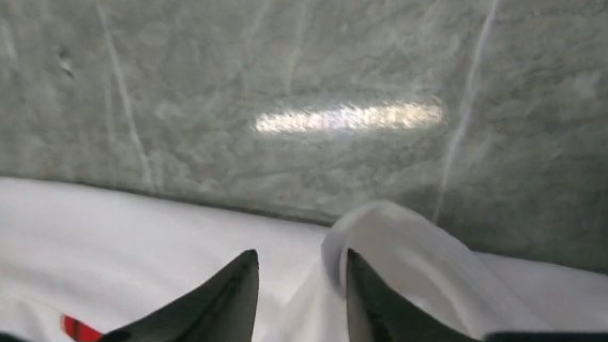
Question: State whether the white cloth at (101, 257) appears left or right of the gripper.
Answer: left

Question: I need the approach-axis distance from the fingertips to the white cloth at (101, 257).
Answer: The white cloth at (101, 257) is 7.3 centimeters ahead.

